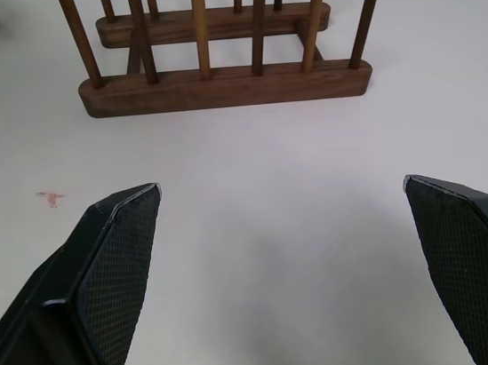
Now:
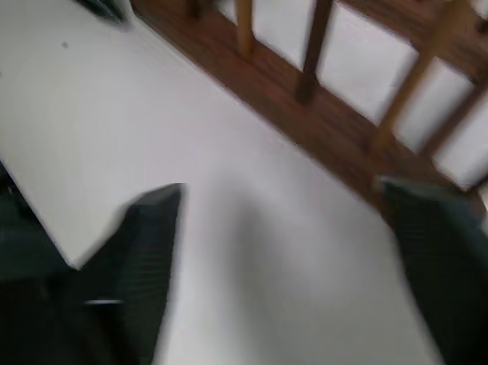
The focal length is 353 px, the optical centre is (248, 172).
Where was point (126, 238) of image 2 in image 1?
on the gripper
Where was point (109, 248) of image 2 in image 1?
on the gripper
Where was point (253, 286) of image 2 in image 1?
out of view
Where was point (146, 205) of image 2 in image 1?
on the gripper
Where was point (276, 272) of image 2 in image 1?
out of view
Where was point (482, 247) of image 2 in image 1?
on the gripper
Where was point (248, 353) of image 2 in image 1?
out of view
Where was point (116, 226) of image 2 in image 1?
on the gripper
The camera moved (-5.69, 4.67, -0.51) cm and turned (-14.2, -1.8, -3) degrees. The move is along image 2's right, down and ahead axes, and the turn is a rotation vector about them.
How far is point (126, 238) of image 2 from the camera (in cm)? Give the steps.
Same point in image 1: it moves with the camera, so can't triangulate
Estimated depth ~ 7.0 cm
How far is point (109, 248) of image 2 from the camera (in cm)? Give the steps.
Same point in image 1: it moves with the camera, so can't triangulate
Estimated depth ~ 6.8 cm
